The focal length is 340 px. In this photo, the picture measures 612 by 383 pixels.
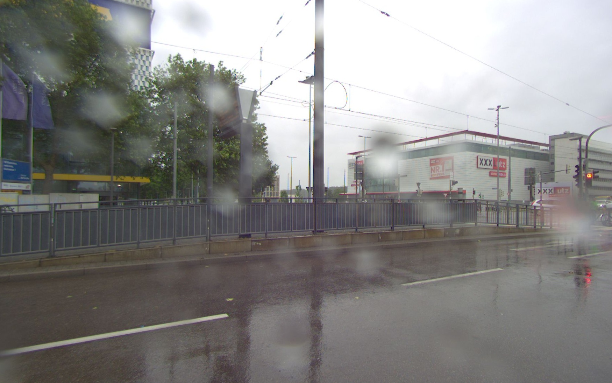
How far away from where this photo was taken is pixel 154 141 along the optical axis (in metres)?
33.0

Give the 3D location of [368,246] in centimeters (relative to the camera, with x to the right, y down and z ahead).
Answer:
(171, 145, 936)

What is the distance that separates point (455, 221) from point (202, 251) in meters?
9.53

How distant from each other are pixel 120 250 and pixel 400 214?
7819 millimetres

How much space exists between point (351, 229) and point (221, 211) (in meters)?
3.69

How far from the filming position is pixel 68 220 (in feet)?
21.2

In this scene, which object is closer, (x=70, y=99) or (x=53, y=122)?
(x=70, y=99)

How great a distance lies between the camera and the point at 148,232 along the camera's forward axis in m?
7.18

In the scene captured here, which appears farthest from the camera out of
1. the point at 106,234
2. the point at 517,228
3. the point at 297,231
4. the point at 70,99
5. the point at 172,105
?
the point at 70,99

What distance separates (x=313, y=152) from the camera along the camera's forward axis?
32.0ft

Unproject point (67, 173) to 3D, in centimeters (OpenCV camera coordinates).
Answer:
(-3196, -237, 4655)

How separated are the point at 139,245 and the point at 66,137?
28.6 m

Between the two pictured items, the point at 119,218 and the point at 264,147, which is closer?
the point at 119,218

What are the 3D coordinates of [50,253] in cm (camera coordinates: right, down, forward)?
(-466, 110, 632)

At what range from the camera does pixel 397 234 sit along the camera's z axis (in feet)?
35.1

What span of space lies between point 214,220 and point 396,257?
19.0 ft

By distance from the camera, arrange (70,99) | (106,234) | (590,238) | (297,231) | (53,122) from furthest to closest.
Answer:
(53,122) → (70,99) → (590,238) → (297,231) → (106,234)

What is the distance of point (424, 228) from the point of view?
443 inches

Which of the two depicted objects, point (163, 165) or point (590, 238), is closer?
point (590, 238)

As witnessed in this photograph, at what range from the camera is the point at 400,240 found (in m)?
10.0

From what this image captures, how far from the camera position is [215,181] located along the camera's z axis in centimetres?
3854

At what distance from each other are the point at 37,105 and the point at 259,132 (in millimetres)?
19969

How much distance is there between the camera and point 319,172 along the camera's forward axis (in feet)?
32.1
